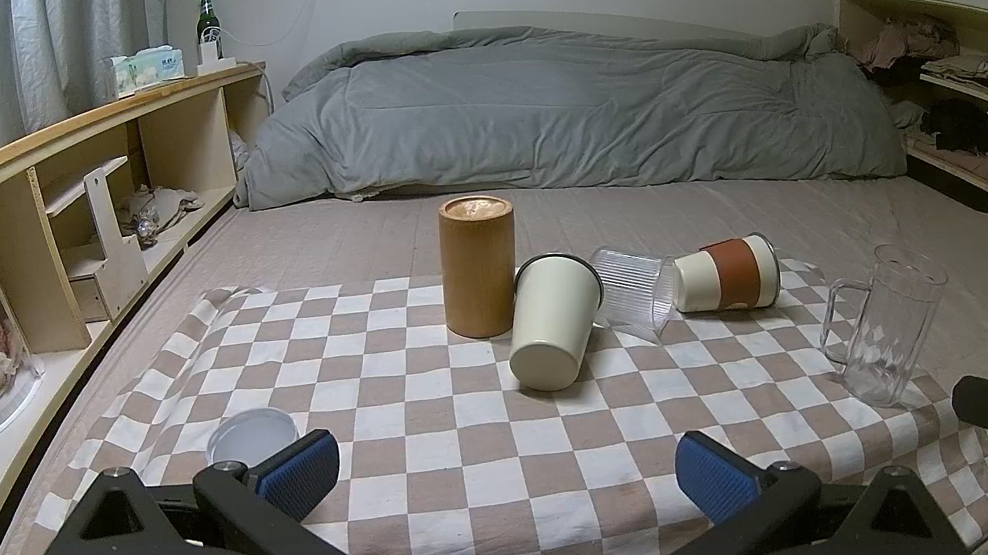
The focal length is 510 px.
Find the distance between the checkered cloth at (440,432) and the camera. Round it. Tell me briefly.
The z-distance from the camera to the checkered cloth at (440,432) is 0.37 meters.
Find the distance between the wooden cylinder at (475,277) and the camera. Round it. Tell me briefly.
The z-distance from the camera to the wooden cylinder at (475,277) is 0.45 meters.
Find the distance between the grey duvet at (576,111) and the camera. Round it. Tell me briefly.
The z-distance from the camera to the grey duvet at (576,111) is 1.11 meters.
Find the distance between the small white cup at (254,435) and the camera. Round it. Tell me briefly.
The z-distance from the camera to the small white cup at (254,435) is 0.30 meters.
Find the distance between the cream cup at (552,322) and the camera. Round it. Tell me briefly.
The z-distance from the camera to the cream cup at (552,322) is 0.40 meters.
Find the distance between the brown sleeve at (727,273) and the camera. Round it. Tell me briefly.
The z-distance from the camera to the brown sleeve at (727,273) is 0.47 meters.
